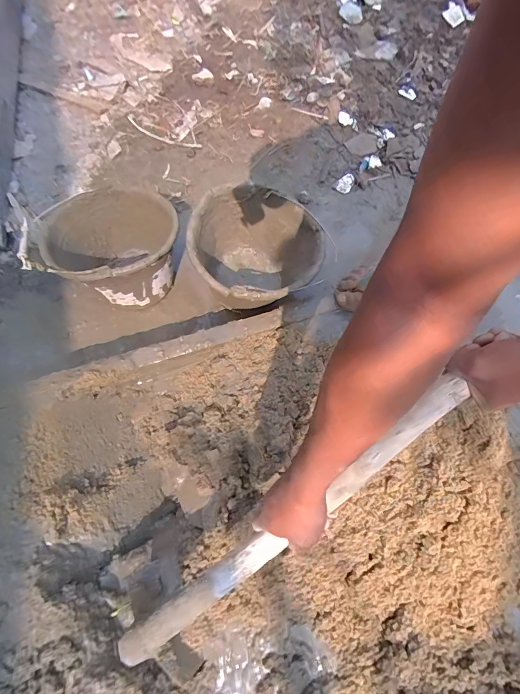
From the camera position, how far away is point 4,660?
0.576m

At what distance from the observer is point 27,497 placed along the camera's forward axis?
2.269 feet

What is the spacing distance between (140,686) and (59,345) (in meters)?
0.723

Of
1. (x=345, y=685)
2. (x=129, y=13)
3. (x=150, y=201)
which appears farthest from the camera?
(x=129, y=13)

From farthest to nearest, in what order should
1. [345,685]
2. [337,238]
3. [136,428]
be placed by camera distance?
[337,238] > [136,428] > [345,685]

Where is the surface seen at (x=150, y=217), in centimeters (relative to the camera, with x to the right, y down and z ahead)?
(-28.9, -34.1, 95.6)

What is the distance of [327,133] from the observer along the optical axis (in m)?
1.202

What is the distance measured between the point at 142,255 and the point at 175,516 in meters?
0.685

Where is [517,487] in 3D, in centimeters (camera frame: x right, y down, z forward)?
(49.1, 26.8, 69.3)

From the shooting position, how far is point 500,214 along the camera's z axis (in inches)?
8.18

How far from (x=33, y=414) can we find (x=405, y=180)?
3.942 feet

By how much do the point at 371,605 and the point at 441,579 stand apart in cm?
12.8

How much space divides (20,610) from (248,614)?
0.379m

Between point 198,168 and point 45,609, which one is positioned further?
point 198,168

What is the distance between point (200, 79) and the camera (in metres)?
1.242

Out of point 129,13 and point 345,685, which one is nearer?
point 345,685

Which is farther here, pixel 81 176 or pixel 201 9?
pixel 201 9

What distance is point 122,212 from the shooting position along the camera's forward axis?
910mm

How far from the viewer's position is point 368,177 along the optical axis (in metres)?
1.150

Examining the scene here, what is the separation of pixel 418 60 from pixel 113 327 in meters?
1.435

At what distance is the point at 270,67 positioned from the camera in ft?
4.249

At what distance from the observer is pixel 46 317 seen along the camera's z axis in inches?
37.98

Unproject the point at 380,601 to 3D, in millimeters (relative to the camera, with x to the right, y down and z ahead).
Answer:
(200, 420, 602)
